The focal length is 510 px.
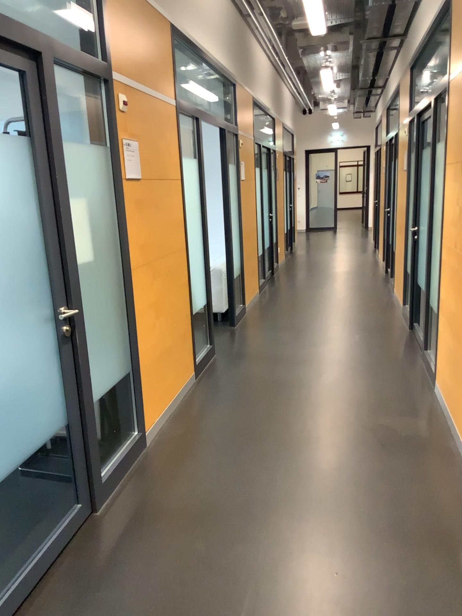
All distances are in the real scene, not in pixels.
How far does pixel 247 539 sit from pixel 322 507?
0.41m

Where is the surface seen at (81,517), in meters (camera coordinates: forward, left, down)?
(2.38, 0.69, 1.01)

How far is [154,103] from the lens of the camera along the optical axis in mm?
3230

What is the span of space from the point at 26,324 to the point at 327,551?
5.05 feet

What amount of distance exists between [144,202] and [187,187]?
115 centimetres

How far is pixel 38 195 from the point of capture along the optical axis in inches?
81.7

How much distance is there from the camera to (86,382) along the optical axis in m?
2.35

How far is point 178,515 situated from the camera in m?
2.41

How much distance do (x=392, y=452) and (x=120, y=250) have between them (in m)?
1.88

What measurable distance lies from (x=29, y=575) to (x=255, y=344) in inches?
122

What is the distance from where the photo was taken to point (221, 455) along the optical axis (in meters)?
2.94

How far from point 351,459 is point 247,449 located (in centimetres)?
59

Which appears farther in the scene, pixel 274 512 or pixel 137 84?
pixel 137 84

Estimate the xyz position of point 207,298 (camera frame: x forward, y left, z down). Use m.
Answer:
(4.59, 0.21, -0.03)

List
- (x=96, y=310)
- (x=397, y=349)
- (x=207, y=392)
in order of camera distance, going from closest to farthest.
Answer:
(x=96, y=310), (x=207, y=392), (x=397, y=349)

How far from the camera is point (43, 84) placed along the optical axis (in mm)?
2045

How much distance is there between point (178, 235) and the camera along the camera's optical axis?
3740mm

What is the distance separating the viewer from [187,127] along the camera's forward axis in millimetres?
4000

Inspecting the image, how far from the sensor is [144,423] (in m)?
3.11

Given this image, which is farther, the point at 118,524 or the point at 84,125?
the point at 84,125

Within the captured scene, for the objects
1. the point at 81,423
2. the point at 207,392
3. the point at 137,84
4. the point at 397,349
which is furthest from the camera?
the point at 397,349

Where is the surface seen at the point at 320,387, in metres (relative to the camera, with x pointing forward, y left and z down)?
(3.81, -0.67, 0.64)

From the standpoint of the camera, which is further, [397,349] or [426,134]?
[397,349]
